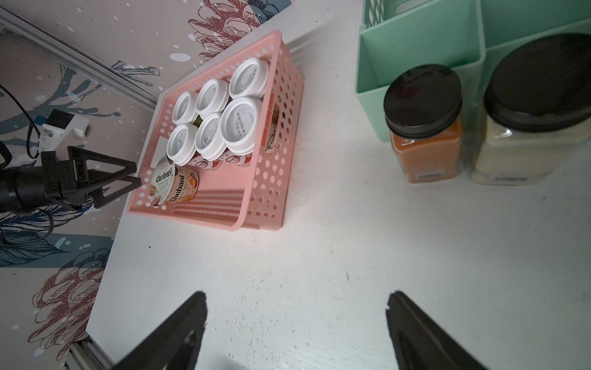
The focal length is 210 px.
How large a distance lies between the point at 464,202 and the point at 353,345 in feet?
0.54

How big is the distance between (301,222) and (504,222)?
0.639 feet

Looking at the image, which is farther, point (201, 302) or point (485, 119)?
point (485, 119)

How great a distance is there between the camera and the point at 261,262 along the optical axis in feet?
0.95

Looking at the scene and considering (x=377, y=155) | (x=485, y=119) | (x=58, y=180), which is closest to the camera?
(x=485, y=119)

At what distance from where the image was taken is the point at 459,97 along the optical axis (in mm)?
119

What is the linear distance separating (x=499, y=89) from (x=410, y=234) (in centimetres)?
13.3

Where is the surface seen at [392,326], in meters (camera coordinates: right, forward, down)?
(0.041, 0.087, 0.056)

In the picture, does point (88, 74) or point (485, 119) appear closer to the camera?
point (485, 119)

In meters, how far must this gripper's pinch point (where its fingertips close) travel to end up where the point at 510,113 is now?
0.14

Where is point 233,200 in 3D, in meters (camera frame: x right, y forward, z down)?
(-0.107, 0.354, 0.028)

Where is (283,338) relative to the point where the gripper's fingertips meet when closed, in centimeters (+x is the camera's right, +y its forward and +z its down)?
(-1.6, 14.8, 11.9)

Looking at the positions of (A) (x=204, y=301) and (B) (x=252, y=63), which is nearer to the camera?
(A) (x=204, y=301)

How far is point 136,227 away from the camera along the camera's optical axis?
0.54 metres

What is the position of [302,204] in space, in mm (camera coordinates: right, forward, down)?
(10, 280, 26)

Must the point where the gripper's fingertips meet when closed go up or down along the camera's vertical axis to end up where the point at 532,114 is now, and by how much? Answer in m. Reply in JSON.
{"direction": "up", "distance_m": 0.082}

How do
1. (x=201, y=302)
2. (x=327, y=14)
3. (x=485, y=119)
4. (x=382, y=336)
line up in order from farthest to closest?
(x=327, y=14) > (x=382, y=336) > (x=485, y=119) > (x=201, y=302)

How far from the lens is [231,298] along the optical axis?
0.991ft

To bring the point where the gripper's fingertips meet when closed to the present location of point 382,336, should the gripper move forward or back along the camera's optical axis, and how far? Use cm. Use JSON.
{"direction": "forward", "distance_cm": 9.8}

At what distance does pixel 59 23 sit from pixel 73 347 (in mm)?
809

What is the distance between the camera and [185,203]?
0.43 m

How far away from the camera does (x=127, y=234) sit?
555 mm

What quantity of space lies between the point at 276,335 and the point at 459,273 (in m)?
0.20

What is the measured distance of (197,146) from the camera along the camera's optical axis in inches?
12.76

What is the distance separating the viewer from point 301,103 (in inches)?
13.17

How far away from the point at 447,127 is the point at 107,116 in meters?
0.91

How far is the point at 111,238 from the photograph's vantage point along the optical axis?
65.5 centimetres
